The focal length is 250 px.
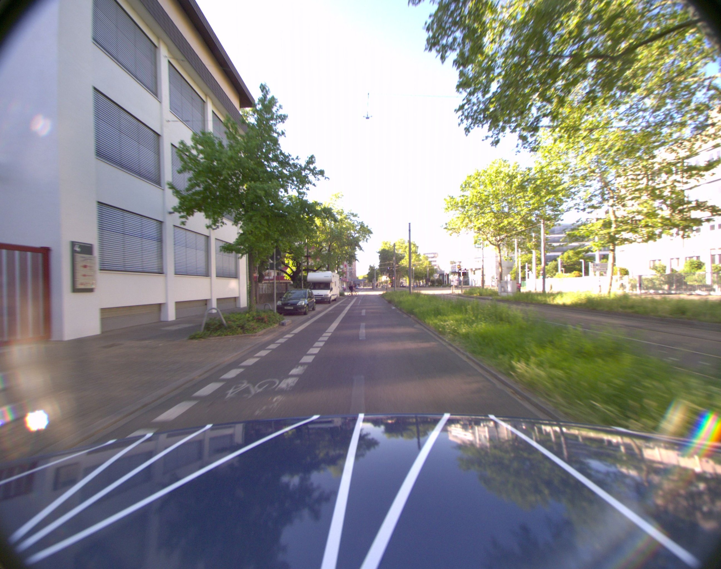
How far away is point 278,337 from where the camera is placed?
8.70 m

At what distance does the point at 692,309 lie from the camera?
9043 millimetres

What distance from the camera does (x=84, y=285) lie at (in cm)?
768

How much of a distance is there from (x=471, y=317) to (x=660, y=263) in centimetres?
4938

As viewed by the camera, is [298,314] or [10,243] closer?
[10,243]

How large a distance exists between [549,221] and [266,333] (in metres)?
27.8

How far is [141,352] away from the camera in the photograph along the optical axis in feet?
21.6

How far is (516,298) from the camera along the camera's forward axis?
18805 millimetres

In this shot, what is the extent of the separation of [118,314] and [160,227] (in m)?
3.93

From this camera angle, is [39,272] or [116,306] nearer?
[39,272]

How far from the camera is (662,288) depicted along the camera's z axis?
81.8 feet

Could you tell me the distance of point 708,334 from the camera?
758 centimetres

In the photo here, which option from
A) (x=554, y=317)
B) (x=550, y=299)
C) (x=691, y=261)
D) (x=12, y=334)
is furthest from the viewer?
(x=691, y=261)

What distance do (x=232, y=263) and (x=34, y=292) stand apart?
9806 mm

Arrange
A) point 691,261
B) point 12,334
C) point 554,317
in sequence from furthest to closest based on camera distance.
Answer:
point 691,261 > point 554,317 > point 12,334

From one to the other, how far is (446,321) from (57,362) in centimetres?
1033

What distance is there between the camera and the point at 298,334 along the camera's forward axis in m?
9.01

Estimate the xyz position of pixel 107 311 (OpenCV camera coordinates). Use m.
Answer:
(-8.55, 0.79, 8.50)

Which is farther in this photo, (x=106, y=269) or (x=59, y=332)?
(x=106, y=269)

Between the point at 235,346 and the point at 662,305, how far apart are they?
16.9m

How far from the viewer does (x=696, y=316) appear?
29.8 ft

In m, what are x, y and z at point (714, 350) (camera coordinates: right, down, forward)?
(8.30, 1.49, 5.96)

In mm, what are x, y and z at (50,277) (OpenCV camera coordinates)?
(-8775, -280, 7126)
